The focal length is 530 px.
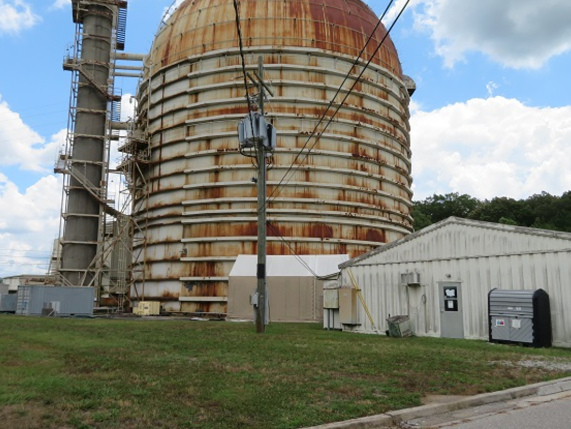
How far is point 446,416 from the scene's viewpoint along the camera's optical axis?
25.3 ft

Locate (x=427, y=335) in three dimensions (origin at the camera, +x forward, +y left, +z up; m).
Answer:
(20.70, -5.50, -4.70)

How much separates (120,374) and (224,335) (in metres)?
8.16

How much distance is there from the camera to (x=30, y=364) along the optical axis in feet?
34.9

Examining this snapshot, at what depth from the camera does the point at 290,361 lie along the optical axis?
11714 mm

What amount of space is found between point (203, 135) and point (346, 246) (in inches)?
458

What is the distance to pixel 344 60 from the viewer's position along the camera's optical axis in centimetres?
3601

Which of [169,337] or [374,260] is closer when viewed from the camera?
[169,337]

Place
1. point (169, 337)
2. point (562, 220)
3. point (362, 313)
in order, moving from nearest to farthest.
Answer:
point (169, 337), point (362, 313), point (562, 220)

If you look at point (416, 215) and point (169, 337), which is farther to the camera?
point (416, 215)

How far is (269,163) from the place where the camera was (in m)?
25.9

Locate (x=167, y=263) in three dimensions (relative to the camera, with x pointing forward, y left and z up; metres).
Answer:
(34.29, 7.73, -3.20)

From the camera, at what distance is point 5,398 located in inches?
295

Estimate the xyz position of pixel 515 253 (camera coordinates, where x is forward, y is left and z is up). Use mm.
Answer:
(18834, -8074, -1365)

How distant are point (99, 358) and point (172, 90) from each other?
2819 cm

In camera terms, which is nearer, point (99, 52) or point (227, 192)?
point (227, 192)

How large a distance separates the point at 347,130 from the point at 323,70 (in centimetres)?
420

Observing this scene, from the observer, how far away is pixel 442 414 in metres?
7.88

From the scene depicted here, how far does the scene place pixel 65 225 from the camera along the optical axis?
3893 centimetres

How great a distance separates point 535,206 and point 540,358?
7438cm

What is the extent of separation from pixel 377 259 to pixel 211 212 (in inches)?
527

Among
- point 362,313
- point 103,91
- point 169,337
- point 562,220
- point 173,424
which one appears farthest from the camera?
point 562,220

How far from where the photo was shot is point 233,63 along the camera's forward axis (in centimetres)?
3472
